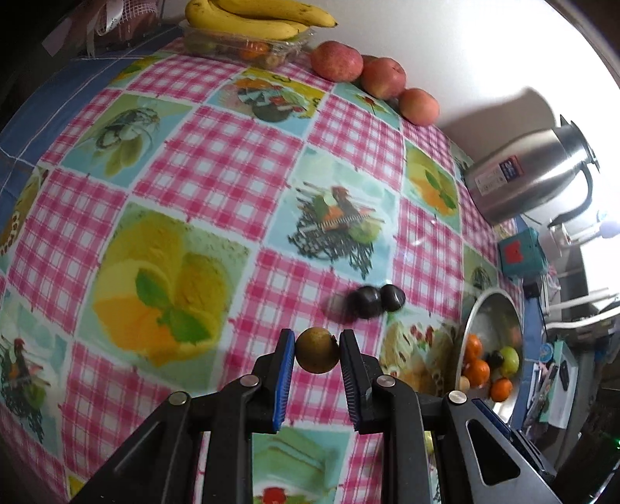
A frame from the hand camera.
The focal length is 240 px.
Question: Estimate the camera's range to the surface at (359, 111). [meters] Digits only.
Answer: 0.264

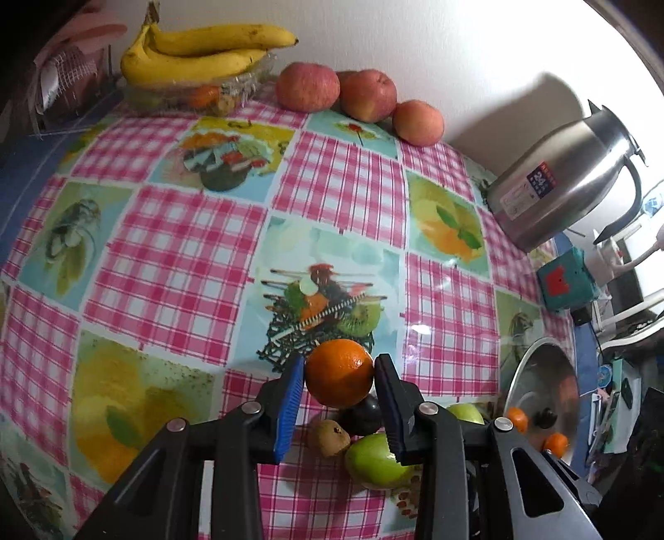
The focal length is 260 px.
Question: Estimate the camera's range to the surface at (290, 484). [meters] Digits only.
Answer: 0.127

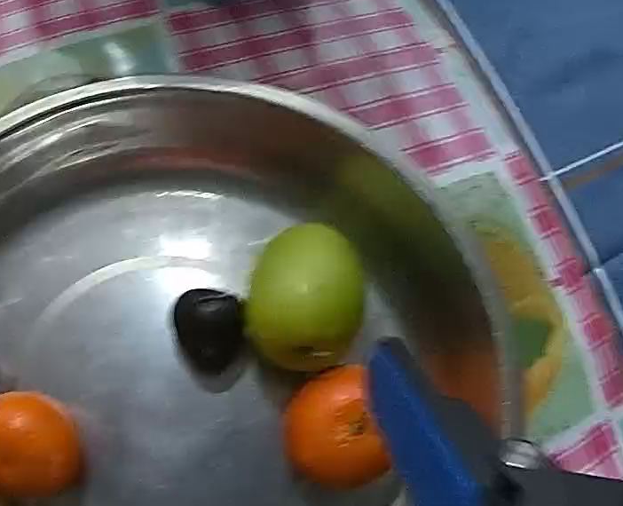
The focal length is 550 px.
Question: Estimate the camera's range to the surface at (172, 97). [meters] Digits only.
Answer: 0.186

